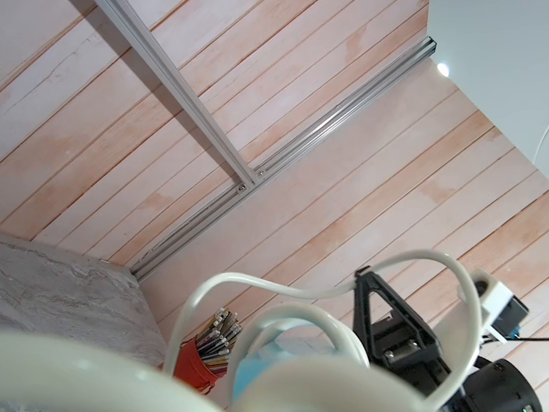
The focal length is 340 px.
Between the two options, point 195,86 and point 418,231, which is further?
point 418,231

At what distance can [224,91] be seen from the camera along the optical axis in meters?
0.673

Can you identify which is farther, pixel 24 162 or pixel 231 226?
pixel 231 226

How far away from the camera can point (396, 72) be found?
864 millimetres

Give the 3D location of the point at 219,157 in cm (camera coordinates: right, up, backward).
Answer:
(-12.3, 9.8, -79.5)

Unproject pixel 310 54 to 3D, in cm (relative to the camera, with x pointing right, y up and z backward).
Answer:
(7.7, 28.7, -72.3)

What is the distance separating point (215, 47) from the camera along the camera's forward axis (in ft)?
1.974

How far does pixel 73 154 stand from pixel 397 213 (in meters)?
0.663

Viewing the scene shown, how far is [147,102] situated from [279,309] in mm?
552

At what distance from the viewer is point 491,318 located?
262mm

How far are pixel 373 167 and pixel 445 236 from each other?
23.2 cm

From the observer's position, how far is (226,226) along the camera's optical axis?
0.891 metres

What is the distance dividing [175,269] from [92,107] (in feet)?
1.473

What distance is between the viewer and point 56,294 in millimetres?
595

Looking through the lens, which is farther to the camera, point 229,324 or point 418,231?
point 418,231

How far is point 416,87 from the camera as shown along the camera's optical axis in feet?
2.839

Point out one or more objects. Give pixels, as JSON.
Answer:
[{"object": "cord", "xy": [89, 376]}]

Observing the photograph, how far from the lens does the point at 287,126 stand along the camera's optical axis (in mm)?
839
